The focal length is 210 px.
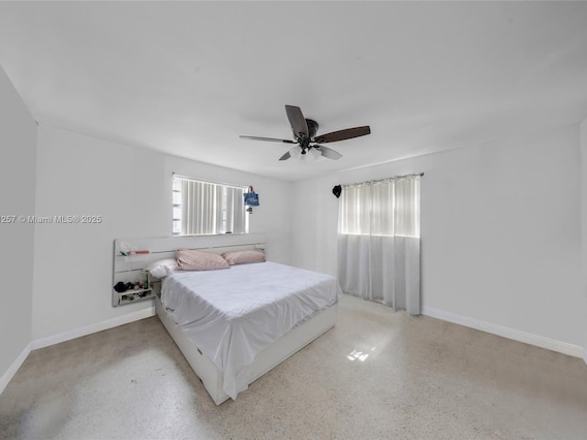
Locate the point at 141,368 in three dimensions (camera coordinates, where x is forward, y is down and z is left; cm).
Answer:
(208, 141, 144)

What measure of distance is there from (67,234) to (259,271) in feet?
7.65

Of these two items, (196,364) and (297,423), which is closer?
(297,423)

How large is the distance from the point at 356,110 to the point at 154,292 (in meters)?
3.53

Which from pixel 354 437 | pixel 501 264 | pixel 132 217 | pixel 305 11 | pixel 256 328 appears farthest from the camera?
pixel 132 217

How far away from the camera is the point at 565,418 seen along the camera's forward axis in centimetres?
148

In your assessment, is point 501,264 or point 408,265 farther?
point 408,265

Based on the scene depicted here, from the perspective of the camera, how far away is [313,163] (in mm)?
3686

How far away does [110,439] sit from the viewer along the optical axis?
1411 millimetres

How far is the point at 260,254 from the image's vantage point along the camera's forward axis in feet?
13.3

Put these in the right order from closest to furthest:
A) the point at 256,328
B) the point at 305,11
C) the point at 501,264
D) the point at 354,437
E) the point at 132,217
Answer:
the point at 305,11 < the point at 354,437 < the point at 256,328 < the point at 501,264 < the point at 132,217

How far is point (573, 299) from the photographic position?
2.19m

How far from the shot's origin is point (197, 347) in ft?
6.24

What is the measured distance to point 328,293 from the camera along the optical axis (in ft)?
8.76

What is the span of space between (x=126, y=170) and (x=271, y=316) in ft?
9.16

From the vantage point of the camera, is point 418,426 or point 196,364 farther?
point 196,364

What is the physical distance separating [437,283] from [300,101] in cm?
313

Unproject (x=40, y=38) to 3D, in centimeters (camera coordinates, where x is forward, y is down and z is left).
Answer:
(129, -105, 146)

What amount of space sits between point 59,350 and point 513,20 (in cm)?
456

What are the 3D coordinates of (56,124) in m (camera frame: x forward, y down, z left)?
(2.44, -1.05, 2.60)

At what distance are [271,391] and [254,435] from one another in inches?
14.2

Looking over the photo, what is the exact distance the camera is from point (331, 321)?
109 inches

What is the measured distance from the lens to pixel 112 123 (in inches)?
92.6
